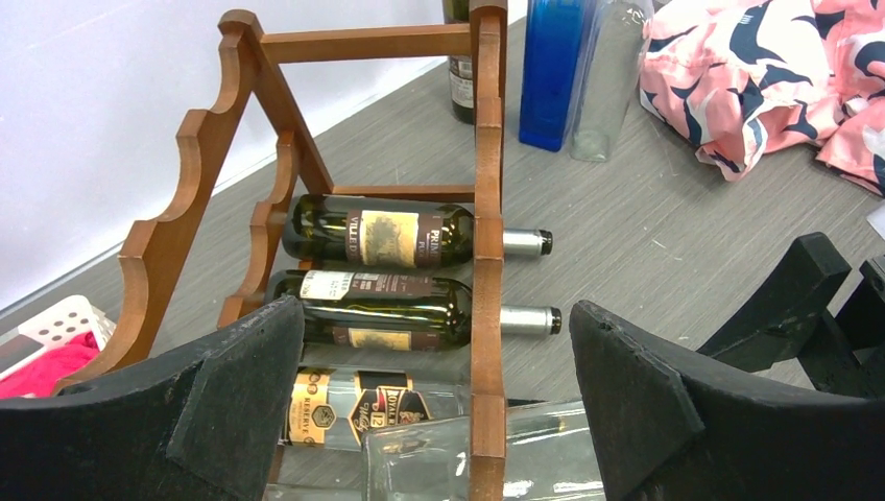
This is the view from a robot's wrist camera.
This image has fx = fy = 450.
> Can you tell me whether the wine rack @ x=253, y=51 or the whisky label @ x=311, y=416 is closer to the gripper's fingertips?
whisky label
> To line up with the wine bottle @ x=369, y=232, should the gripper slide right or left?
left
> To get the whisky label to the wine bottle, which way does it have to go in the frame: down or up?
up
